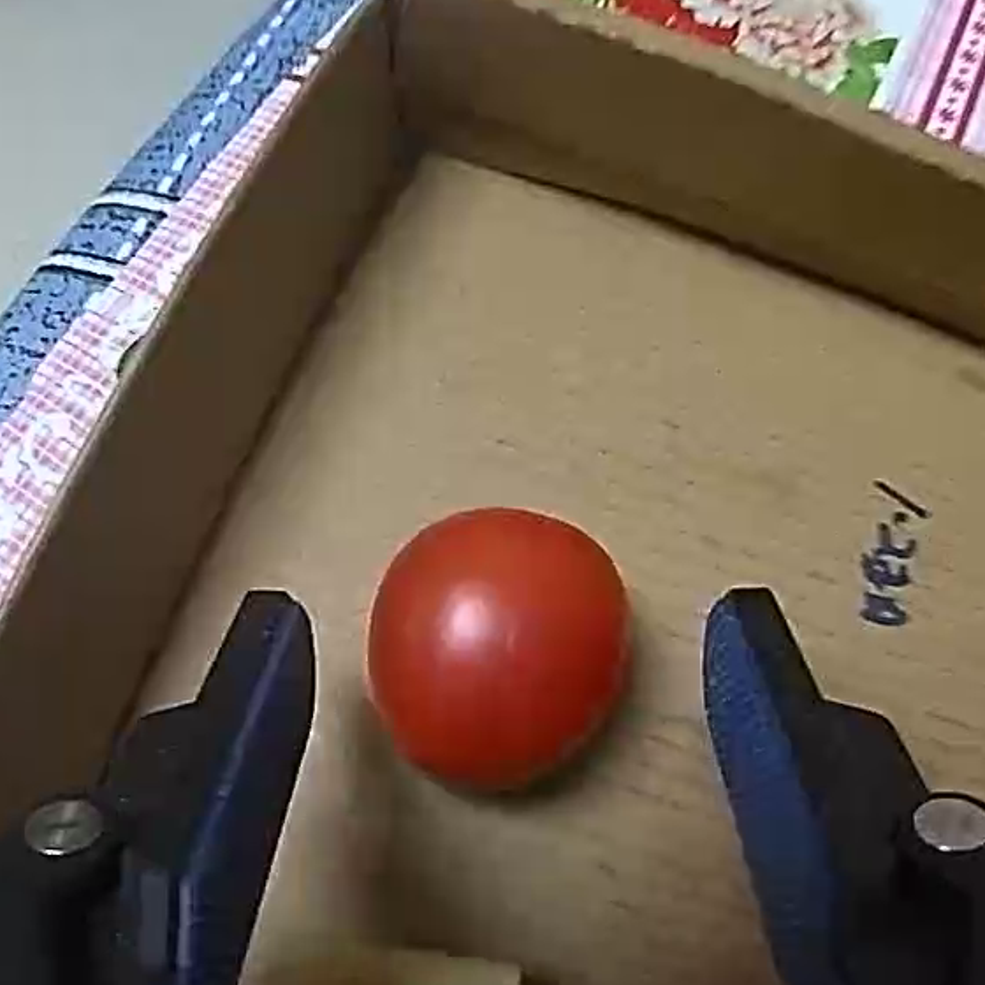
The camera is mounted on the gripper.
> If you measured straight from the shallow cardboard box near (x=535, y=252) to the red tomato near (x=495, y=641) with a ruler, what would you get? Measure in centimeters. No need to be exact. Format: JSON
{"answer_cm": 8}
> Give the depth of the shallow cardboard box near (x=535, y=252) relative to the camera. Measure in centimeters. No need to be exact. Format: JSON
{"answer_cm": 18}
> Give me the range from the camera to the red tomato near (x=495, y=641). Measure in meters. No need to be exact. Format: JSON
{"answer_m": 0.12}
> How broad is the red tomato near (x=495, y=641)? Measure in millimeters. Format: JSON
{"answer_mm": 32}
